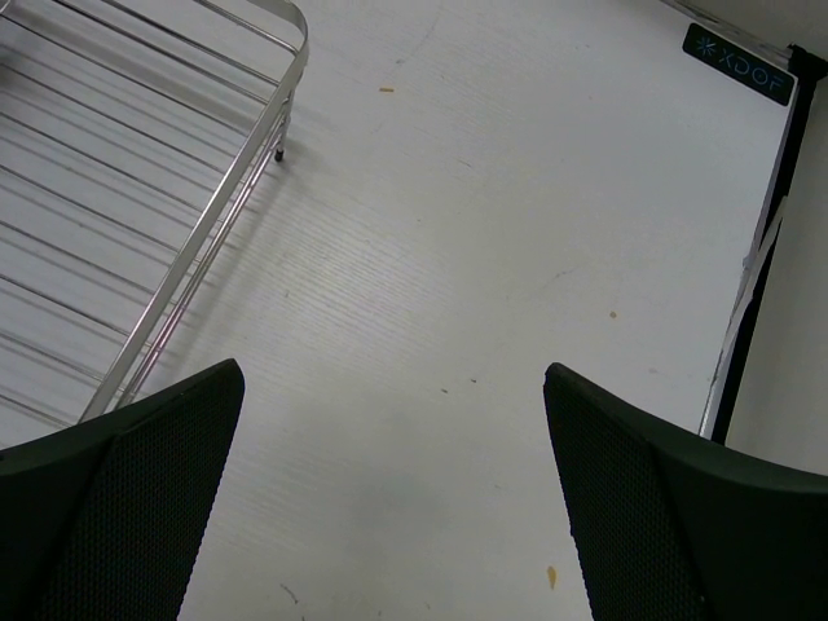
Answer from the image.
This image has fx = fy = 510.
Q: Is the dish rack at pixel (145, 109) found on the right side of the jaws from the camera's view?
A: No.
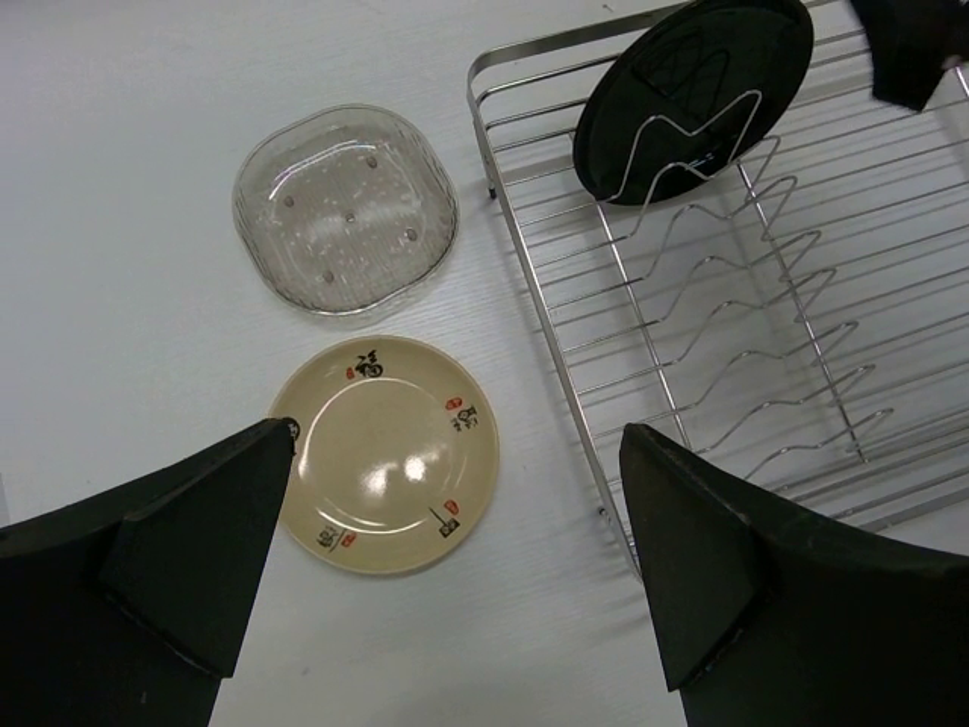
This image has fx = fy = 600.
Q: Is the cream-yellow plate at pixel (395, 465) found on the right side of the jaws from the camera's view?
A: No.
